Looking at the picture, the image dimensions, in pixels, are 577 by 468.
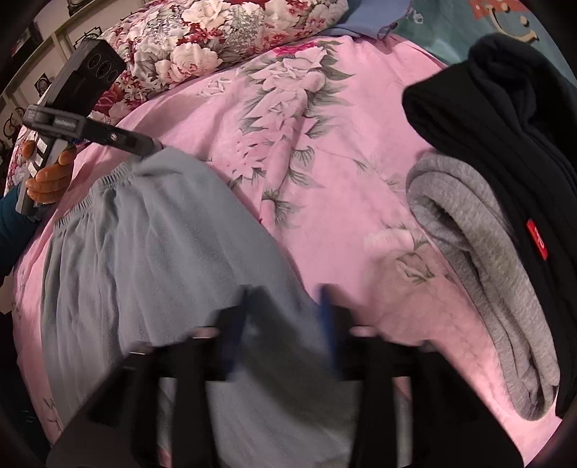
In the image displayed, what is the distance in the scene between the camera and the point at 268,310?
0.414ft

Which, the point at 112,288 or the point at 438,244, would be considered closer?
the point at 438,244

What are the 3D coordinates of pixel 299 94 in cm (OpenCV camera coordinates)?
(1.3, -13.2, 17.9)

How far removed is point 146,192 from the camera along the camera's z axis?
169mm

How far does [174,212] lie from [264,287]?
0.090m

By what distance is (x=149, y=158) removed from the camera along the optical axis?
0.575 feet

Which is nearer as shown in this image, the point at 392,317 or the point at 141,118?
the point at 392,317

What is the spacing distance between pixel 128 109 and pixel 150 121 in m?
0.075

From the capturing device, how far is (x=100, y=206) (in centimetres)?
16.9

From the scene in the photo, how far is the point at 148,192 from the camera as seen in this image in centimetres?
16.9

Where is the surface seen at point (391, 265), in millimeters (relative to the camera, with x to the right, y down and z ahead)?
(65, 19, 124)

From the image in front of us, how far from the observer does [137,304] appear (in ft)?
0.429

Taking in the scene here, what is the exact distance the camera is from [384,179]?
14.2 cm

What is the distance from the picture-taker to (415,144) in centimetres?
15.2

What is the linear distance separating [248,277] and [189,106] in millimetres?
229

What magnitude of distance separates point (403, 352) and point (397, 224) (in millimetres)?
80

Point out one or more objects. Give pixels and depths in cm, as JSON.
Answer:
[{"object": "pants", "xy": [152, 259], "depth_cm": 14.3}]
